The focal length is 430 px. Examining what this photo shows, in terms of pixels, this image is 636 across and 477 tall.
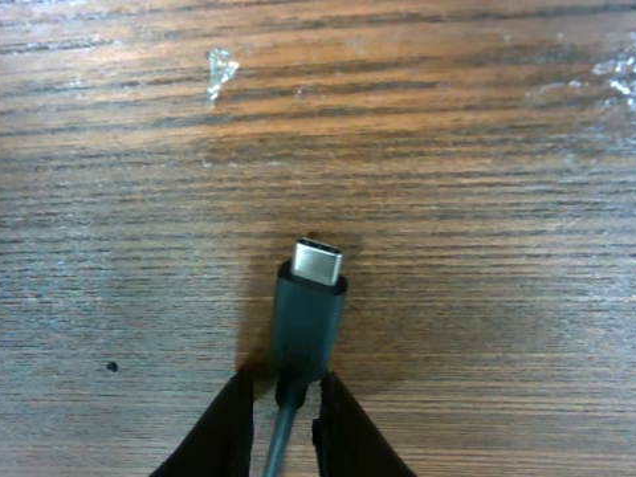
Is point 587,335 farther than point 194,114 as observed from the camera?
Yes

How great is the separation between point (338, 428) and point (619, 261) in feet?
0.186

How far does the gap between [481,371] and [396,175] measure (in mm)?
50

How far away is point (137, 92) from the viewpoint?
6.3cm

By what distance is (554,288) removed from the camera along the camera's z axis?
0.082 meters

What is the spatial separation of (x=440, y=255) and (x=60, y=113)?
67 mm

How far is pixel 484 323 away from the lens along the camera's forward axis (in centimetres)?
8.6

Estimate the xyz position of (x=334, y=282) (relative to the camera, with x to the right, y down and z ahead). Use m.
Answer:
(0.003, 0.008, 0.079)

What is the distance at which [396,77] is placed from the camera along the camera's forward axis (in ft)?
0.203

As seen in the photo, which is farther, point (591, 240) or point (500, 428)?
point (500, 428)

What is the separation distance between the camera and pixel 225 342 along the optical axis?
9.0 cm

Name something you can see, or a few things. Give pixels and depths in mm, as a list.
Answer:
- charger (309, 312): 80 mm

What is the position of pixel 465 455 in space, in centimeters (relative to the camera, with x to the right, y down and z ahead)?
(3.6, 5.4, 10.9)

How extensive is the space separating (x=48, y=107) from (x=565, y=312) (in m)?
0.097

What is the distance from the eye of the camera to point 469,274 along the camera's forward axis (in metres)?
0.080

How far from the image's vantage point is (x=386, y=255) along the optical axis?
7.8 cm

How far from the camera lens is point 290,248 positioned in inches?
3.04
